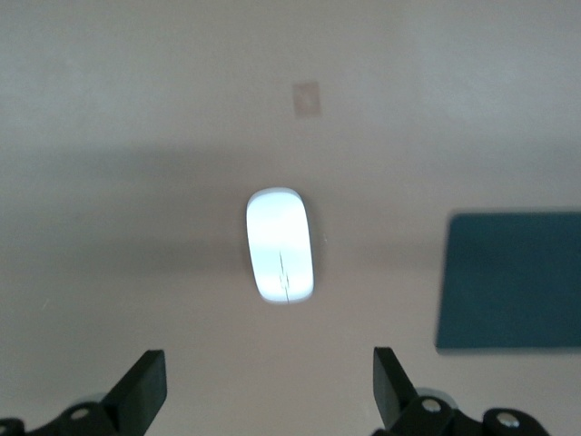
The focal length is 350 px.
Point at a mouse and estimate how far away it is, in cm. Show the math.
Location: (277, 224)
Edge pixels: (250, 249), (310, 241)
Apparent size = √((310 - 250)² + (249 - 241)²) = 61 px
True size ≈ 5.8 cm
Depth = focal length × true size / apparent size = 350 × 5.8 / 61 = 33.3 cm
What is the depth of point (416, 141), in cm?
32.7
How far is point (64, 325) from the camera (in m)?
0.383
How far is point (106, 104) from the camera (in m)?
0.318
